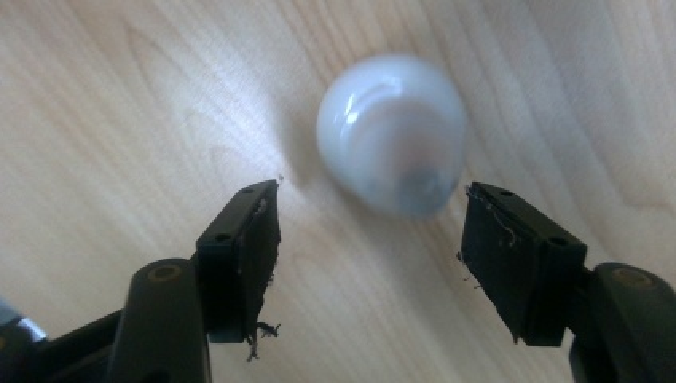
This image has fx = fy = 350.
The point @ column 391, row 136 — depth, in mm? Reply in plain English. Maybe 121 mm.
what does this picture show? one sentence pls A close-up of a black two-jaw gripper open near a blurry, shiny white rounded object on a pale wood-grain surface.
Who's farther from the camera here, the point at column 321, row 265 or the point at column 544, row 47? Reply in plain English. The point at column 321, row 265.
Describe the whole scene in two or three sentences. A glossy, whitish rounded object sits beyond the open black jaws of a gripper, over a light wood-grain surface. The object is blurry and has bright reflections on its upper left. The jaws have frayed dark bits hanging off their edges, and a small pale item is cut off at the left edge of the frame.
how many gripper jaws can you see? There are two gripper jaws in view.
